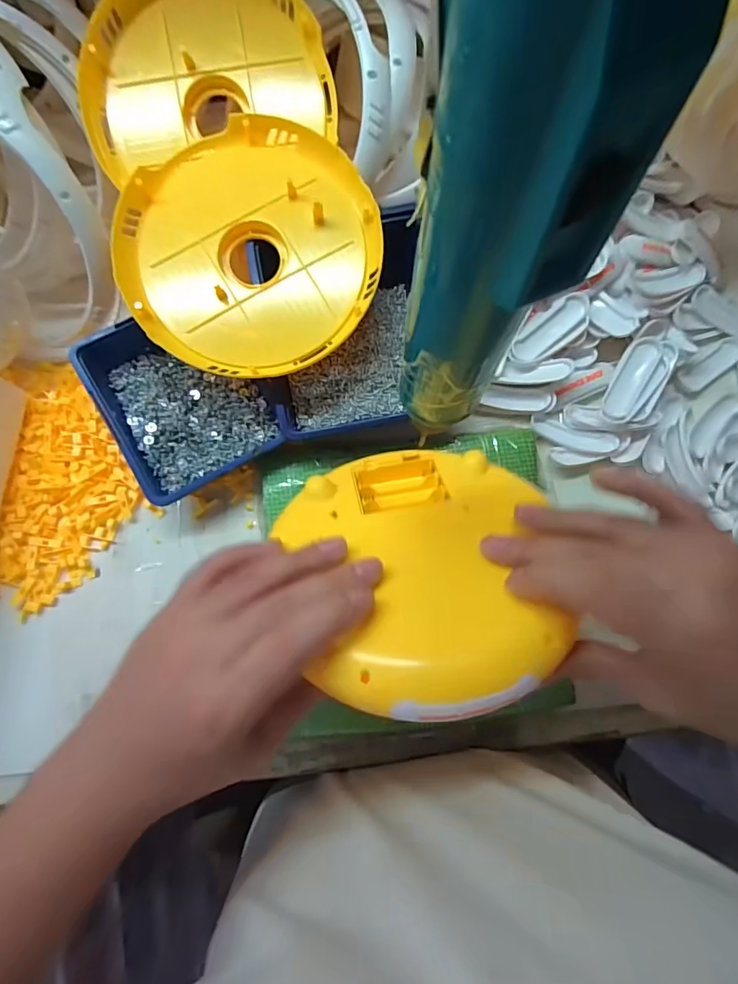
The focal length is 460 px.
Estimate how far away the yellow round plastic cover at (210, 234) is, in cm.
34.0
